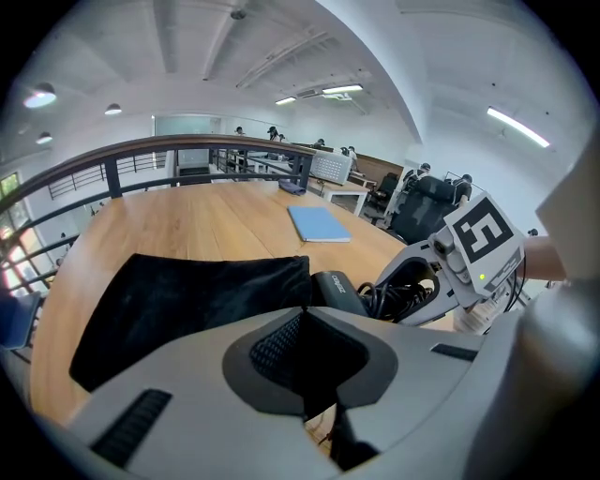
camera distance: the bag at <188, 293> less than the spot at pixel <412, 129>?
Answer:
yes
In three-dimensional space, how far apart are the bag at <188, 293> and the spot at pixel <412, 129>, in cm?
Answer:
383.7 centimetres
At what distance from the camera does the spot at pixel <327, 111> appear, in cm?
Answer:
390.2 centimetres
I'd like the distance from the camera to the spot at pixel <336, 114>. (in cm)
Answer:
378.2 centimetres
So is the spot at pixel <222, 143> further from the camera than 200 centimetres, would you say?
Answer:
no
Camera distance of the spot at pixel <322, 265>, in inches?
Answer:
11.6 inches
